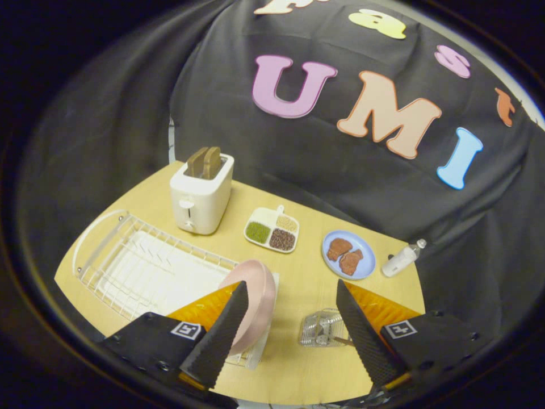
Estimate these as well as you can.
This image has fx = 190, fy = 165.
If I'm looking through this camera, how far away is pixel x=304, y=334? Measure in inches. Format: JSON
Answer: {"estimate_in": 11.7}
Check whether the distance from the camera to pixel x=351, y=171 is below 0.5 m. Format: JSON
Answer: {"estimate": false}
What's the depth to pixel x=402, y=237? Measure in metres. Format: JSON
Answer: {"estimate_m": 0.721}
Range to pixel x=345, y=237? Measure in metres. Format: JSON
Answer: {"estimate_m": 0.585}
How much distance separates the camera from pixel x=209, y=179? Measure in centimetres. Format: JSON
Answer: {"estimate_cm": 45.8}
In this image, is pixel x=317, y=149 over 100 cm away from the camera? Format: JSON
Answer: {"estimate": false}
